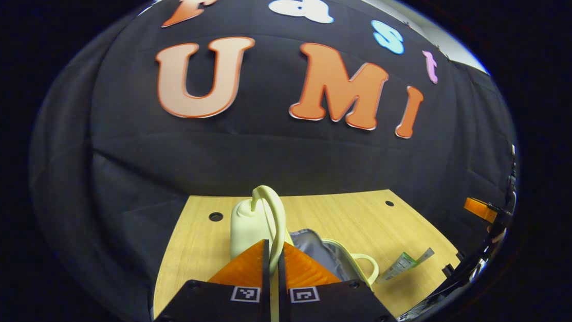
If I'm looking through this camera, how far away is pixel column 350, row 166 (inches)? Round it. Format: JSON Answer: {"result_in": 27}
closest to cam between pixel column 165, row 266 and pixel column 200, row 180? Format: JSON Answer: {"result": "pixel column 165, row 266"}
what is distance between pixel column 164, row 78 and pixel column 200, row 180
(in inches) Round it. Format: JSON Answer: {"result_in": 18}
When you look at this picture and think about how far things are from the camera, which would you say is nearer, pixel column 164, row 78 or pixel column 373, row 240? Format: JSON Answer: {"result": "pixel column 164, row 78"}
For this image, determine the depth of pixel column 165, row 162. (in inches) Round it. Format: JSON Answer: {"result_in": 20}
